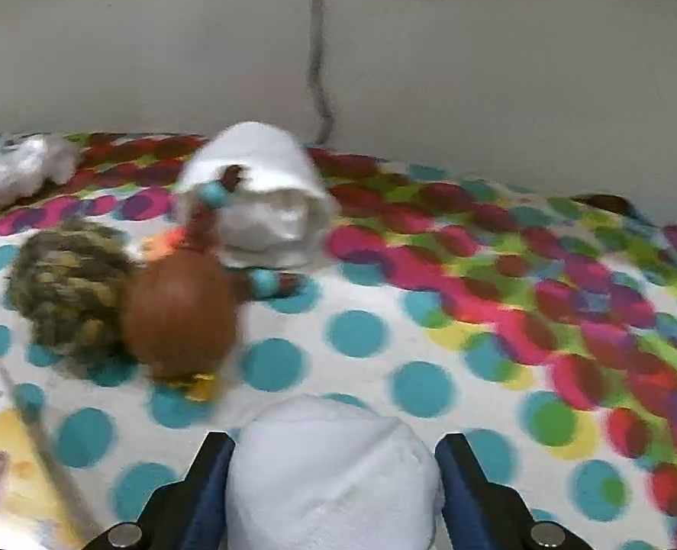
- Can you tell how far point (194, 216) is from the camera? Answer in a sentence.
- The estimated depth of point (194, 216) from the camera is 16.4 centimeters.
- Point (221, 375) and point (499, 32): which one is nearer to the camera? Answer in a sentence.
- From the camera's viewpoint, the closer of point (221, 375) and point (499, 32) is point (221, 375).
- how far away is point (221, 375) from point (202, 300)
Answer in a sentence.
- The 3D distance between point (202, 300) and point (221, 375) comes to 3.6 centimeters.
